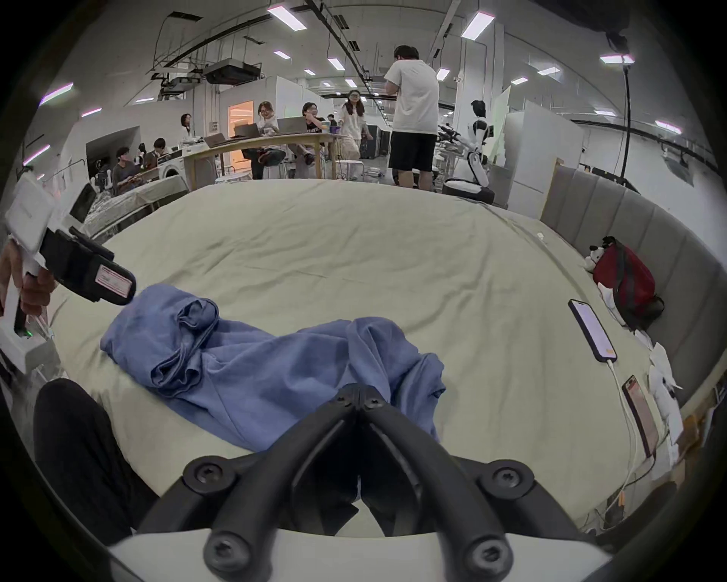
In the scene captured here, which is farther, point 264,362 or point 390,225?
point 390,225

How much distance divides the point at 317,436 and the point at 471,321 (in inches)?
10.46

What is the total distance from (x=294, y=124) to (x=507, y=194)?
9.353ft

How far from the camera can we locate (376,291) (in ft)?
0.998

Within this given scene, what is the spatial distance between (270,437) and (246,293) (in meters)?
0.215

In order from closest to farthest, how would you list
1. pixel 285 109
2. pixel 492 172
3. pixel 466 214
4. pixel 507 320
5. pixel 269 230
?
pixel 507 320, pixel 269 230, pixel 466 214, pixel 492 172, pixel 285 109

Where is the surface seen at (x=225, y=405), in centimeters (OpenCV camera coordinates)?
(-11.1, 9.2, 13.5)

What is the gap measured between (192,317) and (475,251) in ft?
1.715

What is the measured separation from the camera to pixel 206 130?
432.0 centimetres

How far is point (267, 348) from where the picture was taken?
0.507ft

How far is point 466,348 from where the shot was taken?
9.24 inches

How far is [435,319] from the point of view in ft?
0.886

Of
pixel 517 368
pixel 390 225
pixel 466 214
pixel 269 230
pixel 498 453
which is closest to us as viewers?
pixel 498 453

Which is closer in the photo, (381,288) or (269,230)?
(381,288)

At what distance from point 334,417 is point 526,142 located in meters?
3.398

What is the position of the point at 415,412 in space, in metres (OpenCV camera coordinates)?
(0.036, 0.085, 0.134)

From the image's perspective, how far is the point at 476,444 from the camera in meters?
0.145

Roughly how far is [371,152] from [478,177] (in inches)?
221.47

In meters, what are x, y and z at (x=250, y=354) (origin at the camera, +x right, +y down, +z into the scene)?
(-0.091, 0.051, 0.153)

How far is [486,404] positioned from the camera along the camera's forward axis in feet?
0.580

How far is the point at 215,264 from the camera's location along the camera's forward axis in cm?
33.2

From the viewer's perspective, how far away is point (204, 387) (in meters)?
0.146

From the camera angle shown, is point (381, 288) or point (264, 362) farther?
point (381, 288)
